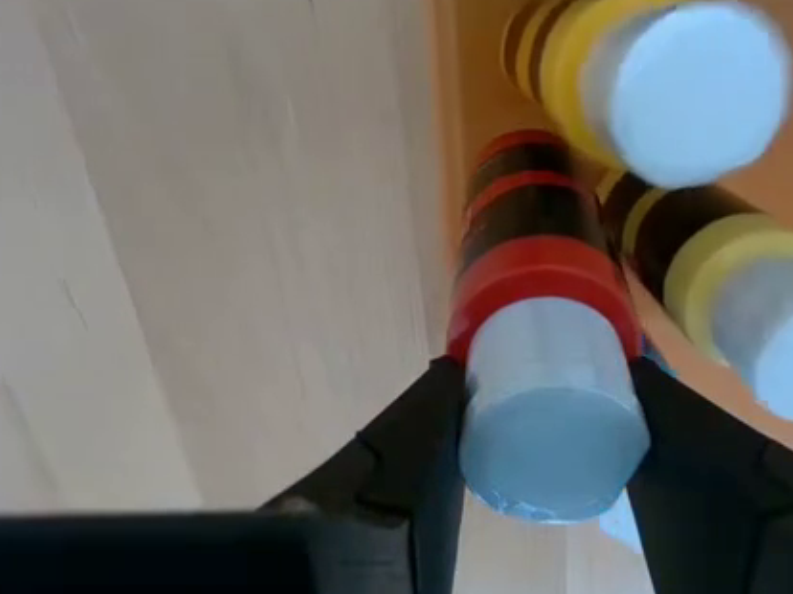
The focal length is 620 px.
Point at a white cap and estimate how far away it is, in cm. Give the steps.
Pixel: (554, 445)
Edges: (554, 297), (554, 522)
Apparent size = 522 - 297 = 225 px
Physical size: about 3.4 cm
Depth = focal length * physical size / apparent size = 620 * 3.4 / 225 = 9.4 cm
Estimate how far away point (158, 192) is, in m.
0.186
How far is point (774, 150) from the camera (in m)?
0.202
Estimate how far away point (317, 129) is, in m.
0.183
